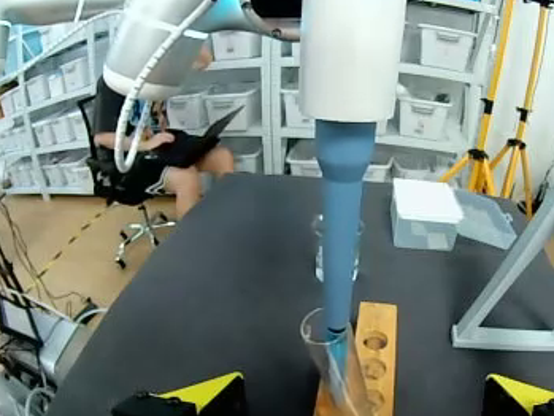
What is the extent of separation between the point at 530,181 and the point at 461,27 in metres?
1.271

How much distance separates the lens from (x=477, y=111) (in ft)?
5.875

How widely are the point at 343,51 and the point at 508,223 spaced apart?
562 millimetres

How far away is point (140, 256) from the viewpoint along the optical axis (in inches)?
74.15

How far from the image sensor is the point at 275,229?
1.901ft

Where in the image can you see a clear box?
(424,213)

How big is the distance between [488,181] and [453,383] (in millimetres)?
1538

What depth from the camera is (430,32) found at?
141.1cm

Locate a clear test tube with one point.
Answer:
(332,369)

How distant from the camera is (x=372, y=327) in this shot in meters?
0.267

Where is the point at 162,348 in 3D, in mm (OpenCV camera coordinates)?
(-150, 162, 372)

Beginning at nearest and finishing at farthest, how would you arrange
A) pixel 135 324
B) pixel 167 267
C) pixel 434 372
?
pixel 434 372 → pixel 135 324 → pixel 167 267

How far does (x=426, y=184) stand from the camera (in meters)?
0.551

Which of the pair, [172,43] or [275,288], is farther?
[275,288]

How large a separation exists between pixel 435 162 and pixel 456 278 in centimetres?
178.6

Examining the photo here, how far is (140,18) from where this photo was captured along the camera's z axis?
252mm

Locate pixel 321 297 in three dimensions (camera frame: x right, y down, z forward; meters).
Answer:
(0.057, 0.117, 0.425)

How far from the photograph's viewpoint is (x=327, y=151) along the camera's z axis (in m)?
0.083

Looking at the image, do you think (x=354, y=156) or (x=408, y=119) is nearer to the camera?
(x=354, y=156)
